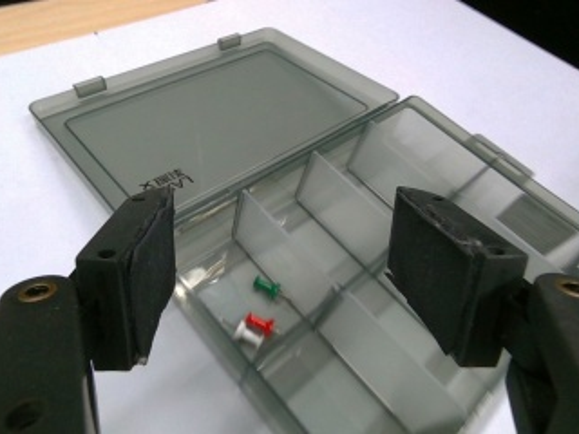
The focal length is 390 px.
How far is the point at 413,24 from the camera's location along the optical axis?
0.415 m

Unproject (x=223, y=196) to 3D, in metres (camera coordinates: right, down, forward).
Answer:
(-0.031, -0.010, 0.179)

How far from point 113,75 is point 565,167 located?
1.149 feet

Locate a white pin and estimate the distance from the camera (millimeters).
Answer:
(243, 331), 183 millimeters

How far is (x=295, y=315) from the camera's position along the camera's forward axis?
7.70 inches

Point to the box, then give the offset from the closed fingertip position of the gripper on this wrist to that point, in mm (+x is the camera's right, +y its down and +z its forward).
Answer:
(380, 181), offset (56, -30, 137)

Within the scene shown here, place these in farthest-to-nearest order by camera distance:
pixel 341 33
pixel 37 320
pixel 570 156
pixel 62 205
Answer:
pixel 341 33 → pixel 570 156 → pixel 62 205 → pixel 37 320

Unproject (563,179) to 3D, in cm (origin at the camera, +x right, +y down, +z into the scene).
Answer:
(20.7, -2.8, 31.3)

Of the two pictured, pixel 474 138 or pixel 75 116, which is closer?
pixel 75 116

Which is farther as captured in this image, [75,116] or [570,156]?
[570,156]

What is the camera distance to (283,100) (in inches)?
11.17

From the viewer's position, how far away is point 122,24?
1.043 ft

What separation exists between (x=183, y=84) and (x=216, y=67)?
0.106 feet

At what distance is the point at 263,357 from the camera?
175 millimetres

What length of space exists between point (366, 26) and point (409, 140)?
0.181 metres

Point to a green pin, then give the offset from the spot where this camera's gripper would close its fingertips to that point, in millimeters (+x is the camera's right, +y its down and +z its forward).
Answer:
(265,288), offset (-13, 28, 82)

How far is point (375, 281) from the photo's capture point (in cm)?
21.7

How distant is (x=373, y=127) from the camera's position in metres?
0.232

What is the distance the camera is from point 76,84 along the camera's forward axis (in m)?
0.241

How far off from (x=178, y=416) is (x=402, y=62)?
338mm
